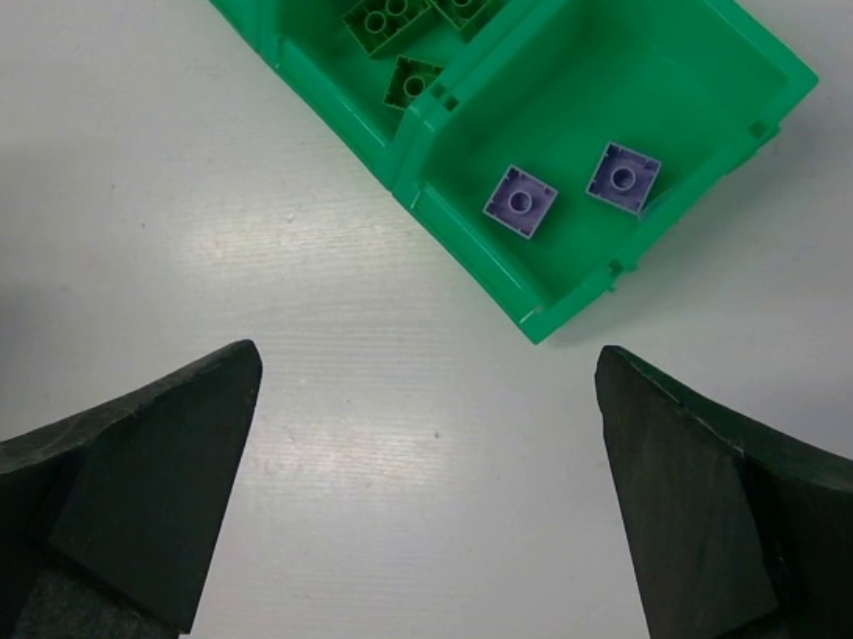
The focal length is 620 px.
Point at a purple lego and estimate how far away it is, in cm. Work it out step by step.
Location: (522, 199)
Endpoints: (506, 226), (535, 178)
Apparent span = sqrt((535 - 506)**2 + (226 - 178)**2) = 56 px
True span ~ 3.2 cm
Distance = focal length * true span / apparent span = 620 * 3.2 / 56 = 35.4 cm
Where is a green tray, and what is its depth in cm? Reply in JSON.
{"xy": [606, 42], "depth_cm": 35.1}
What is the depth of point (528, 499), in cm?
36.7
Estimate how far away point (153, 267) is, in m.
0.418
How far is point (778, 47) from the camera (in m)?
0.272
